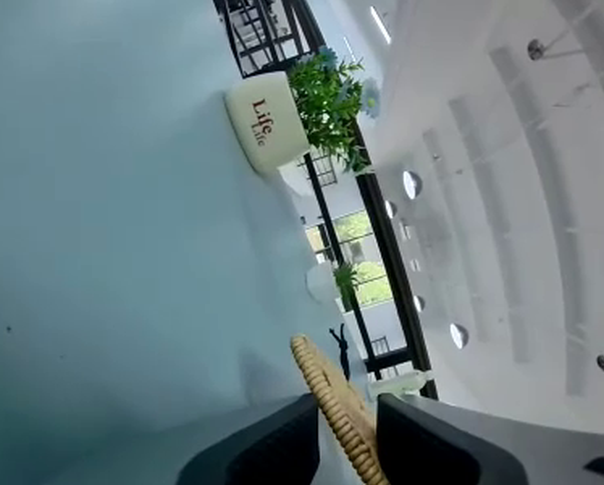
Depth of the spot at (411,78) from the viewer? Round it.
331 cm

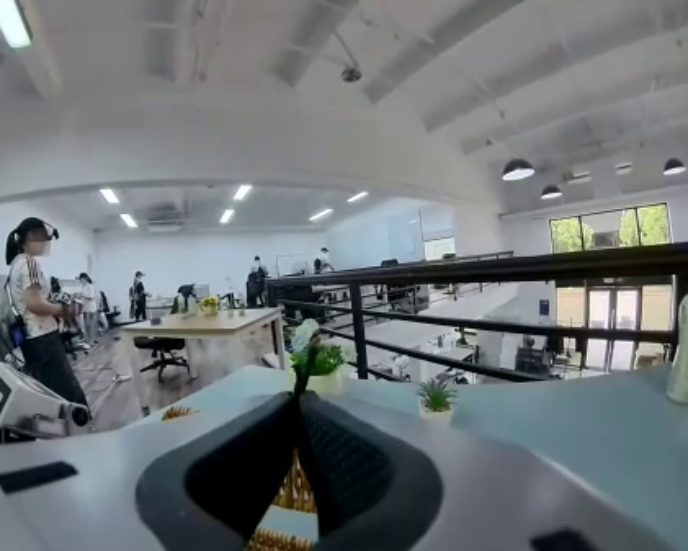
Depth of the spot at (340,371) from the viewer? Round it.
51 cm

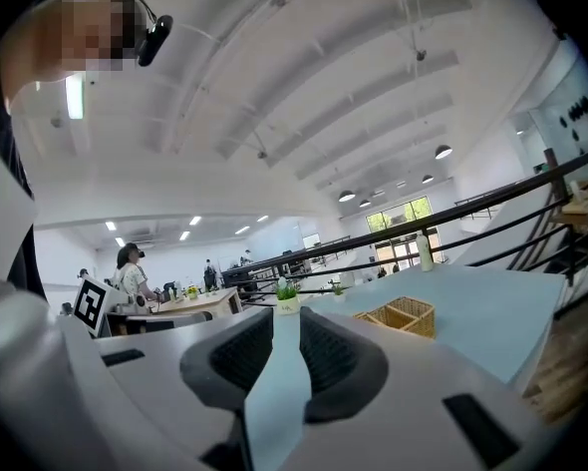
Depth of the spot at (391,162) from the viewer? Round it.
500 cm

